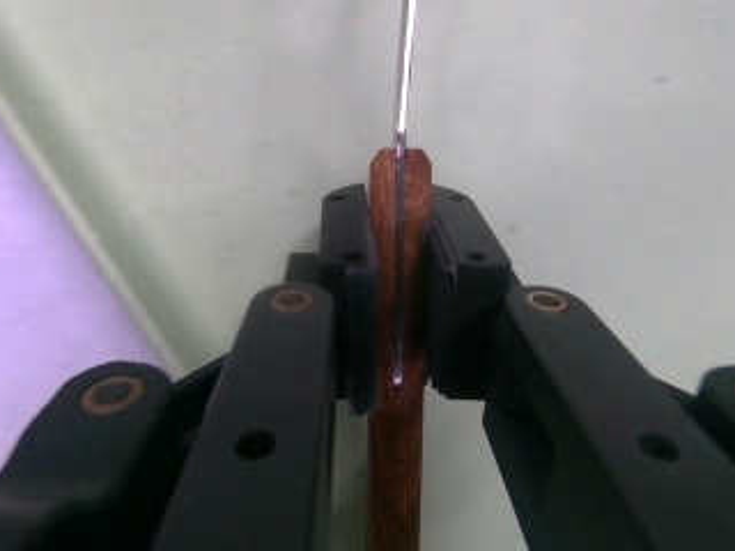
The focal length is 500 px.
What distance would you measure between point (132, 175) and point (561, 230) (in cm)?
9.7

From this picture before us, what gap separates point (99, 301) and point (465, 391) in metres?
0.076

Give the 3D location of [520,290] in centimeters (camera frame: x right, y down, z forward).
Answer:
(2.3, 0.2, 7.6)

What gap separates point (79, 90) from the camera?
0.096 meters

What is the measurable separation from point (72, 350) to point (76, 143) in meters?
0.042

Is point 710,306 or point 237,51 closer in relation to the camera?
point 237,51

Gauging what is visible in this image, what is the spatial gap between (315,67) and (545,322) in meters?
0.072

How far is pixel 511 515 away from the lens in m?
0.121

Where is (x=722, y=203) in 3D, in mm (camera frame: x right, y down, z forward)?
(91, -19, 129)

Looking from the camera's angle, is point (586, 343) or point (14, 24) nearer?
point (586, 343)

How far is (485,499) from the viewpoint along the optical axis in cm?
11.9

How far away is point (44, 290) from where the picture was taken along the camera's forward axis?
10.0cm

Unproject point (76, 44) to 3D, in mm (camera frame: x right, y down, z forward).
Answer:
(-57, -45, 96)

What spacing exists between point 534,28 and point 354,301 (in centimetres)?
8.5

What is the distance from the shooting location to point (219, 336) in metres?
0.104

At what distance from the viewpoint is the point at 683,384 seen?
129mm

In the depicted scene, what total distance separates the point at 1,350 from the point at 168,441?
0.066m

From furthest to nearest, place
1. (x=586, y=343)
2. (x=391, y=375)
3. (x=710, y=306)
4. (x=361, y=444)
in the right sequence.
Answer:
(x=710, y=306)
(x=361, y=444)
(x=391, y=375)
(x=586, y=343)

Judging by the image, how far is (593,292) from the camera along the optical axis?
0.122 meters

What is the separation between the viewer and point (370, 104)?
0.108 metres

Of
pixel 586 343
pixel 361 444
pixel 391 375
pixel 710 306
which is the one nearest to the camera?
pixel 586 343

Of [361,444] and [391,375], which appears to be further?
[361,444]

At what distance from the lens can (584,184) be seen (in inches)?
4.73
